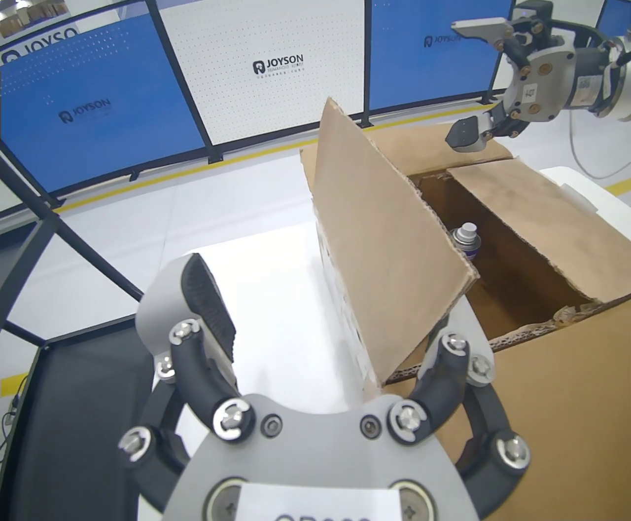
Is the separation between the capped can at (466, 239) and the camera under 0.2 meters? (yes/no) no
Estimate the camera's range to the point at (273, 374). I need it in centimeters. 32.4 centimeters
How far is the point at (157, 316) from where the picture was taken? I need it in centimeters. 7.7 centimeters
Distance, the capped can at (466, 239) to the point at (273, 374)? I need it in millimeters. 315 millimeters
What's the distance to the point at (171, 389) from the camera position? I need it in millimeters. 79 millimeters
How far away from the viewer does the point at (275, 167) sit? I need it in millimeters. 1900 millimeters
